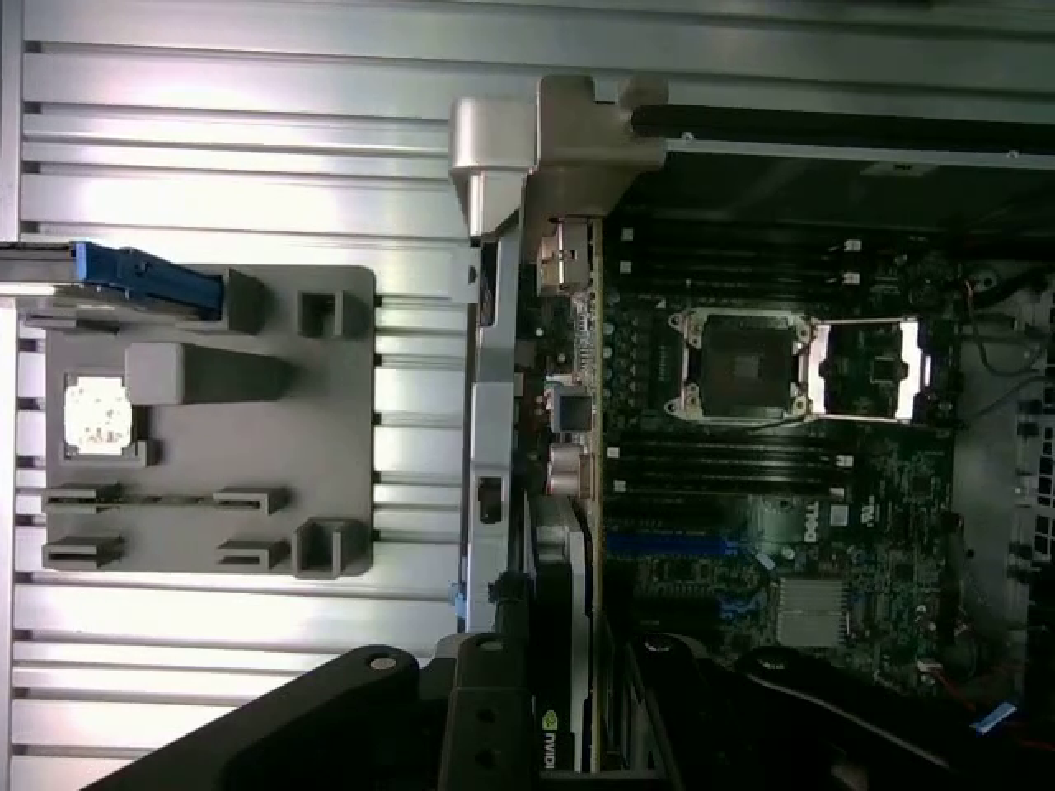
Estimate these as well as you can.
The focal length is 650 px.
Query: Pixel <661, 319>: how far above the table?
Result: approx. 2.1 cm
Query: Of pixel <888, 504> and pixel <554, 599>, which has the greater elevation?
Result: pixel <554, 599>
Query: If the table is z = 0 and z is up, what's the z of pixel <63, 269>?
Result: approx. 15.6 cm
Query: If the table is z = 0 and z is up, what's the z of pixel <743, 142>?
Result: approx. 17.0 cm
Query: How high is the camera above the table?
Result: approx. 44.1 cm
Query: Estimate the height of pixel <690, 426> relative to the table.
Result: approx. 2.1 cm
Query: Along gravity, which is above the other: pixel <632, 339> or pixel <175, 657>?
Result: pixel <632, 339>
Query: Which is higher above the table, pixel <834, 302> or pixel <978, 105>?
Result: pixel <834, 302>
